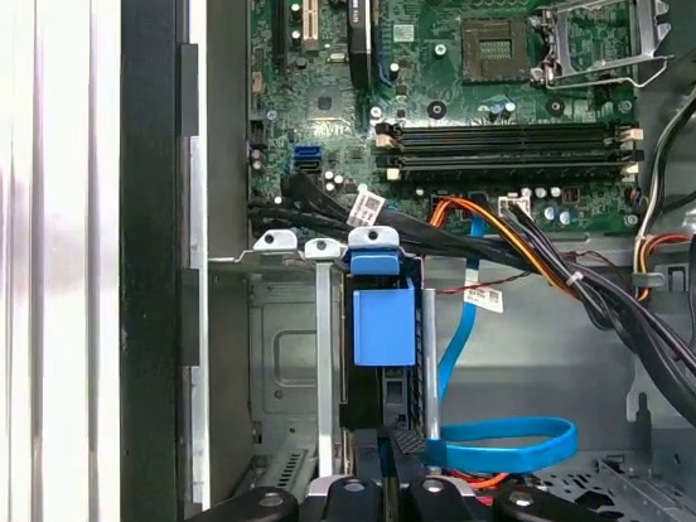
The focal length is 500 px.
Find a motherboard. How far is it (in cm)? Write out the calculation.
Pixel: (412, 82)
Endpoints: (250, 93), (636, 93)
Span in the image = 636 − 250 = 386 px
True span ≈ 24.3 cm
Distance from the camera = focal length × true span / span in the image = 500 × 24.3 / 386 = 31.5 cm
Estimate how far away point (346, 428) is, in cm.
17.6
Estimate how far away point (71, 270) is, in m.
0.338
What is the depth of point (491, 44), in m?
0.316
